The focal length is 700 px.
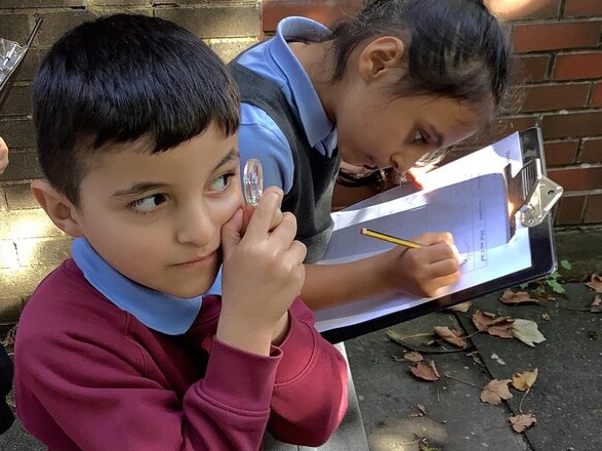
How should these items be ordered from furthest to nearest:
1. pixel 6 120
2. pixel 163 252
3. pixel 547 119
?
1. pixel 547 119
2. pixel 6 120
3. pixel 163 252

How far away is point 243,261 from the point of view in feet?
3.08

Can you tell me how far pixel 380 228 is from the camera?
1.64 meters

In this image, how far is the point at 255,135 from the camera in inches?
51.5

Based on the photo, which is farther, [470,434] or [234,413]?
[470,434]

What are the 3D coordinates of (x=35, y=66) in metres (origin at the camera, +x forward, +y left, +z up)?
(2.12, 0.80, 0.48)

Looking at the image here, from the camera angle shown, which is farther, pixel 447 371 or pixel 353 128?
pixel 447 371

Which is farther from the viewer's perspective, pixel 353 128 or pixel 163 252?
pixel 353 128

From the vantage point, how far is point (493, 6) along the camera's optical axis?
241 centimetres

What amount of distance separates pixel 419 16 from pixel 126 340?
0.91 metres

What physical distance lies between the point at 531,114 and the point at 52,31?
1724mm

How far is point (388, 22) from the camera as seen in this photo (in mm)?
1498

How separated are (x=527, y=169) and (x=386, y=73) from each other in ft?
1.17

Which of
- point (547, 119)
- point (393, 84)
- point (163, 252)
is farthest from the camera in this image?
point (547, 119)

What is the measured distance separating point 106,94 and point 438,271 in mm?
755

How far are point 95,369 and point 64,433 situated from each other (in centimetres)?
18

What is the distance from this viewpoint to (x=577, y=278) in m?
3.04

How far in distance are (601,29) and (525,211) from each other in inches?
61.3

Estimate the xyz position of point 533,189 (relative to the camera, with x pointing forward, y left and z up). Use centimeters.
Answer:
(133, -44, 7)

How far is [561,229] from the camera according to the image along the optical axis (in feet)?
9.82

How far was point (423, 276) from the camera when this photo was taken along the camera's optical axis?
1.37 meters

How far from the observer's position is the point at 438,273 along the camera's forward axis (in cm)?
137

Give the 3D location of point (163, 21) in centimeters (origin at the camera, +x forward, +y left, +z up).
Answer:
(103, 20, 30)
